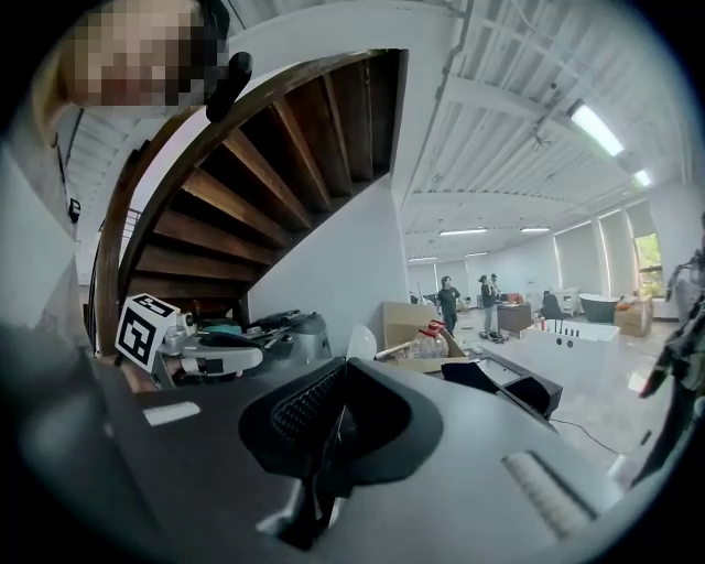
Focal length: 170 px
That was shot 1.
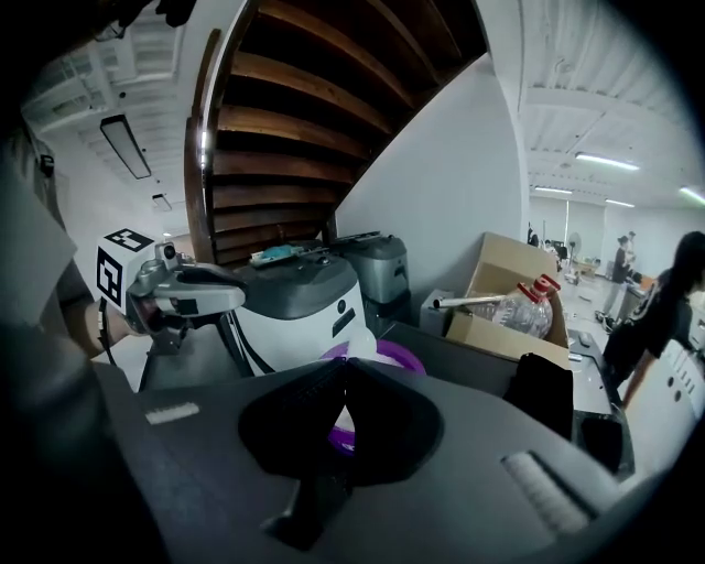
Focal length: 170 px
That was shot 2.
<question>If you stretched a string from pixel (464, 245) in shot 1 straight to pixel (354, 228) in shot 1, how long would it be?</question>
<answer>It's about 433 centimetres.</answer>
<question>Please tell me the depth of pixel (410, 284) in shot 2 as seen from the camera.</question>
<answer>I'd say 150 centimetres.</answer>
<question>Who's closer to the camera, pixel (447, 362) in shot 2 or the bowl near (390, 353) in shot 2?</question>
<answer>The bowl near (390, 353) in shot 2.</answer>
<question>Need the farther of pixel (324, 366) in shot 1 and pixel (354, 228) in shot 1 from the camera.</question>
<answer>I'd go with pixel (354, 228) in shot 1.</answer>
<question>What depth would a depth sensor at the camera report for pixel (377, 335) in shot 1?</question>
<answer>159 centimetres.</answer>
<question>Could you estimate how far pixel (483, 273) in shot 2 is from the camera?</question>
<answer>Somewhere near 91 centimetres.</answer>
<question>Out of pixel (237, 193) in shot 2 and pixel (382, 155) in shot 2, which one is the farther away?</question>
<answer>Pixel (382, 155) in shot 2 is further.</answer>
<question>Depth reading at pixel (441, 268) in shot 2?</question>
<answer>Roughly 127 centimetres from the viewpoint.</answer>
